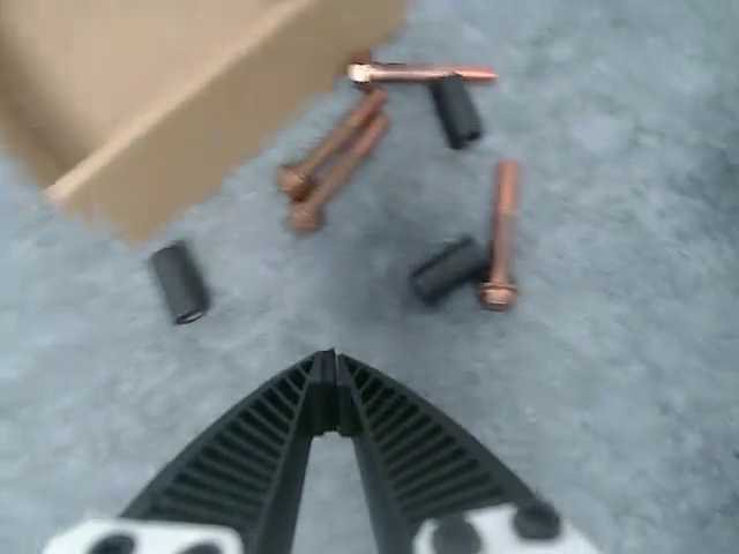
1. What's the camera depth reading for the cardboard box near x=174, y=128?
around 0.218 m
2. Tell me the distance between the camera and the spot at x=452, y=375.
around 0.240 m
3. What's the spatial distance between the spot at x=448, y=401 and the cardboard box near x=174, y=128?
around 0.168 m
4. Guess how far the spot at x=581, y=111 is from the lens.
around 0.268 m
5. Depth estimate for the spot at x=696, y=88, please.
around 0.268 m
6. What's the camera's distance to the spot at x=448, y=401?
around 0.238 m
